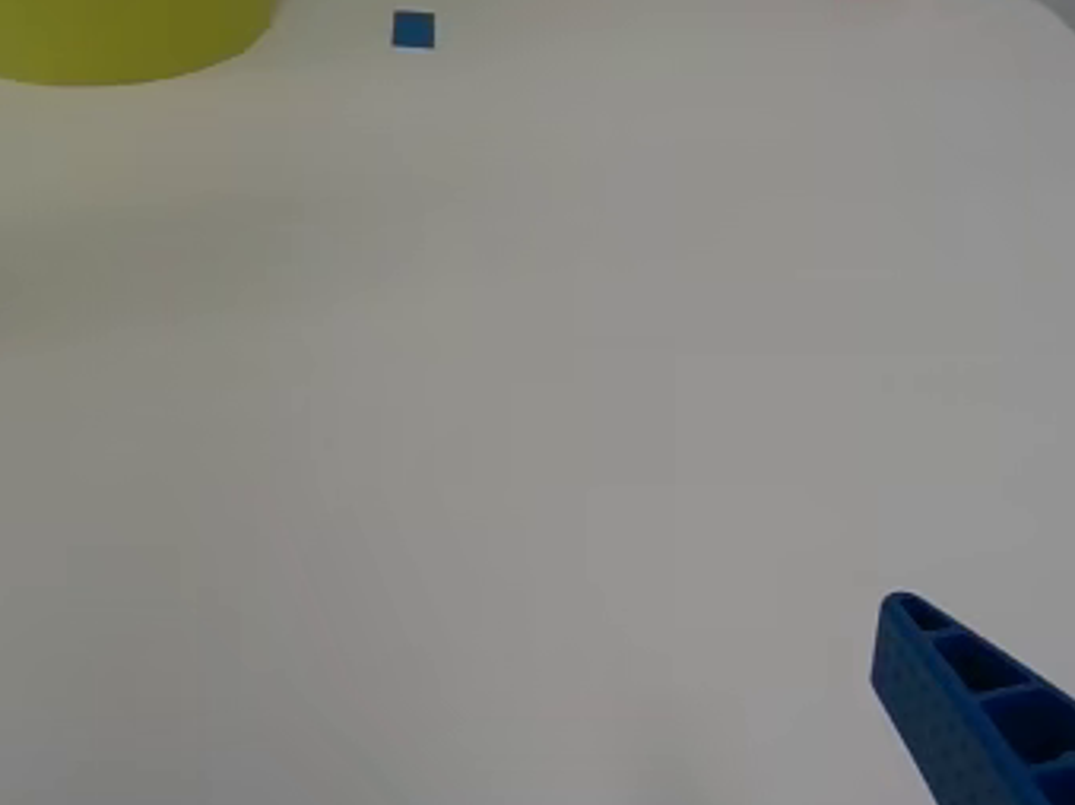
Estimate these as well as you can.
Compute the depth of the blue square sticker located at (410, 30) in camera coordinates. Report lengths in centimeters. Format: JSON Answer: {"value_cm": 56.2}
